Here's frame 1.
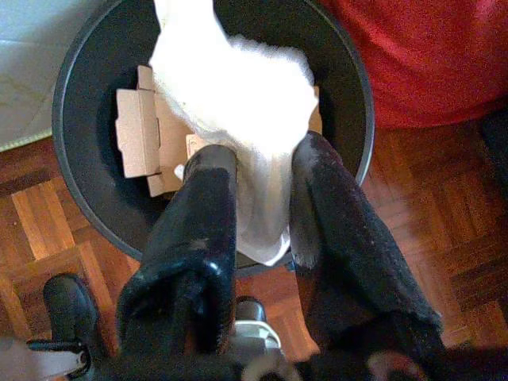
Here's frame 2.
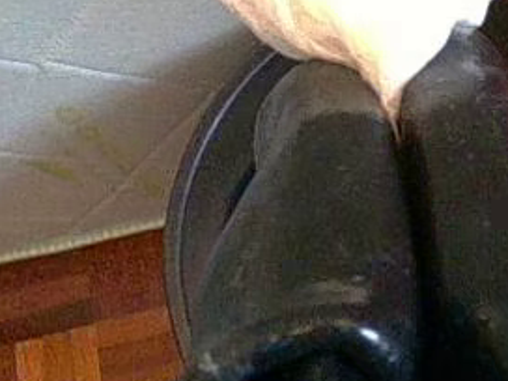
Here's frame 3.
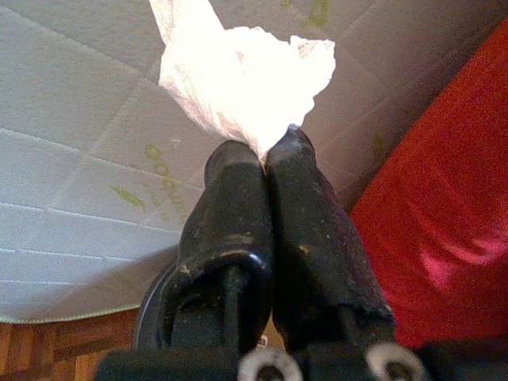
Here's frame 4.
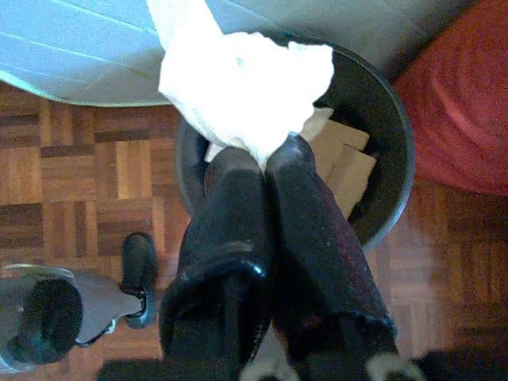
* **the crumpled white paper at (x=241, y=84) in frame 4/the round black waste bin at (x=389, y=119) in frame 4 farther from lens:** the round black waste bin
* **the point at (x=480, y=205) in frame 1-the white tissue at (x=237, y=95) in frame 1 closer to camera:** the white tissue at (x=237, y=95) in frame 1
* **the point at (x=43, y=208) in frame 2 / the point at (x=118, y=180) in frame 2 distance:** 0.07 m
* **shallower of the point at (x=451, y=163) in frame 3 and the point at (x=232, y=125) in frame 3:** the point at (x=232, y=125) in frame 3
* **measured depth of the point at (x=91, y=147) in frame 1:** 0.35 m
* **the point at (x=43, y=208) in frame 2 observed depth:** 0.63 m
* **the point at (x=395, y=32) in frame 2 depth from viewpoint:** 0.08 m
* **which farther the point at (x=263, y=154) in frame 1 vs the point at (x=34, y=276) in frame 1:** the point at (x=34, y=276) in frame 1
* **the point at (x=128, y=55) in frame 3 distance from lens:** 0.21 m
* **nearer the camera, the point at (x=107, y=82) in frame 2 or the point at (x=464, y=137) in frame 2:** the point at (x=464, y=137) in frame 2
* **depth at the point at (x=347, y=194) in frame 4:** 0.49 m
